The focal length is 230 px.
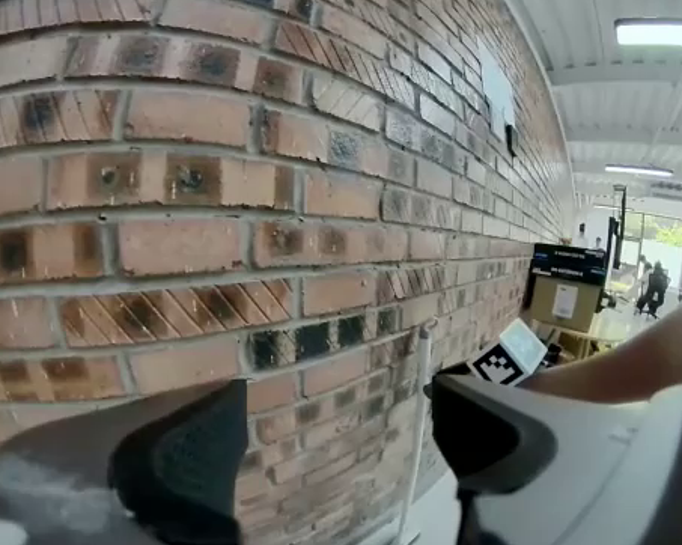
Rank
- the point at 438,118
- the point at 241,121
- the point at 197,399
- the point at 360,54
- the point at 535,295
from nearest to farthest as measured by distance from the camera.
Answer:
the point at 197,399, the point at 241,121, the point at 360,54, the point at 438,118, the point at 535,295

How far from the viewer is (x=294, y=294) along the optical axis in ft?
0.827

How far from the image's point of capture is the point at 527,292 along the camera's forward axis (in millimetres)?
998

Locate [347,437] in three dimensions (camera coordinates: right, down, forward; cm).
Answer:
(1.1, 29.6, 35.9)

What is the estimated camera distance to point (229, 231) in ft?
0.654

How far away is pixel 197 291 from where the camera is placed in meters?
0.192

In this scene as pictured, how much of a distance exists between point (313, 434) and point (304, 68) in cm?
49.4

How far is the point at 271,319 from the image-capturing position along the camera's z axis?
0.241 m

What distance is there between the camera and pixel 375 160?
283 mm

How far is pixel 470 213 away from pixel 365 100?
1.128 ft

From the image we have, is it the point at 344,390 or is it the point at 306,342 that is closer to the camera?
the point at 306,342

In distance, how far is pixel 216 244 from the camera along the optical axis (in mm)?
195

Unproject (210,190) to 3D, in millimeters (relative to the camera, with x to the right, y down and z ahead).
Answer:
(-118, -74, 181)

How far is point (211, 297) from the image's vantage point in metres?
0.201

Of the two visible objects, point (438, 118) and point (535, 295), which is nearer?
point (438, 118)

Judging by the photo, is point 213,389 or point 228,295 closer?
point 213,389

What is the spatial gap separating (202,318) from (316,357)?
0.151 metres

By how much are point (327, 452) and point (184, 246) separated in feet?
1.281

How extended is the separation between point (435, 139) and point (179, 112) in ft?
1.253

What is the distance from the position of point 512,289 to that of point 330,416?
2.799 feet

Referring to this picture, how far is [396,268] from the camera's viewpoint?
345 millimetres

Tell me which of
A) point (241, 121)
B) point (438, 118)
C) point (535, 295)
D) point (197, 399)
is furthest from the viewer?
point (535, 295)

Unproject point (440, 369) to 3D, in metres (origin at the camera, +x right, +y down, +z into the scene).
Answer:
(0.242, 0.238, 0.510)
